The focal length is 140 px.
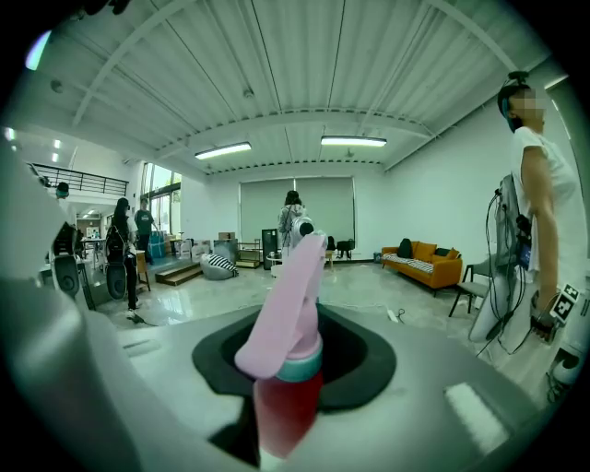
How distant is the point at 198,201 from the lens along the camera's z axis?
15.352ft

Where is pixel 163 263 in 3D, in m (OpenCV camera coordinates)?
(-3.784, 0.823, 3.196)

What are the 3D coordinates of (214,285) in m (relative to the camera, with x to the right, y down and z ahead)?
(-1.724, 1.105, 2.751)

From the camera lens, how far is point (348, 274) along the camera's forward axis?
338.3 cm

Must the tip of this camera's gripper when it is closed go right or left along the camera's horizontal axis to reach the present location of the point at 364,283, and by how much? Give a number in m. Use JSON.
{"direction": "right", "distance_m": 1.535}

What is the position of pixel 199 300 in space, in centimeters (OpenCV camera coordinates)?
(-159.8, 113.2, 201.3)

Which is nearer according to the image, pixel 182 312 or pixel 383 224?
pixel 182 312

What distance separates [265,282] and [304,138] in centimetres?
341.0

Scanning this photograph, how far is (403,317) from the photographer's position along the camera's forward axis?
1.404 meters

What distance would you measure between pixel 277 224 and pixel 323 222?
1525 mm

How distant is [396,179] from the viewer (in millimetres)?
3521

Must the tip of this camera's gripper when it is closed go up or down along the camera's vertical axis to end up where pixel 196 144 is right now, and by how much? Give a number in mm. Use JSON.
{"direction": "up", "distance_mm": 1939}

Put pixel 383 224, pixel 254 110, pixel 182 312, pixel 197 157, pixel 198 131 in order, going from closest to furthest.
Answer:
1. pixel 182 312
2. pixel 254 110
3. pixel 198 131
4. pixel 197 157
5. pixel 383 224

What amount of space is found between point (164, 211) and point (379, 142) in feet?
27.665

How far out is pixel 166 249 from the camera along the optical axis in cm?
437.6

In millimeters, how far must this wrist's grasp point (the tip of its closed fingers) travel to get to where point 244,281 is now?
3313

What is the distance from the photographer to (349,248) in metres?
4.321

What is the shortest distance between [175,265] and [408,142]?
22.656 feet

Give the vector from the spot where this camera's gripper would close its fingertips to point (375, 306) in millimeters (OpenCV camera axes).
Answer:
(1255, 1023, 1686)

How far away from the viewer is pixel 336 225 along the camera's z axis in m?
4.505

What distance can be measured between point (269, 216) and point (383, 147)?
3922 mm

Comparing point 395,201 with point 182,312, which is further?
point 395,201

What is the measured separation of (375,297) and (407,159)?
12.059 ft

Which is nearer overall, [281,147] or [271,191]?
[281,147]

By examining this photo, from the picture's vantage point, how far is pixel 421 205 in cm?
264.6

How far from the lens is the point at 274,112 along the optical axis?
78.40 inches

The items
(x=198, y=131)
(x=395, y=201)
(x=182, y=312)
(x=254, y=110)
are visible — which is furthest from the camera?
(x=395, y=201)
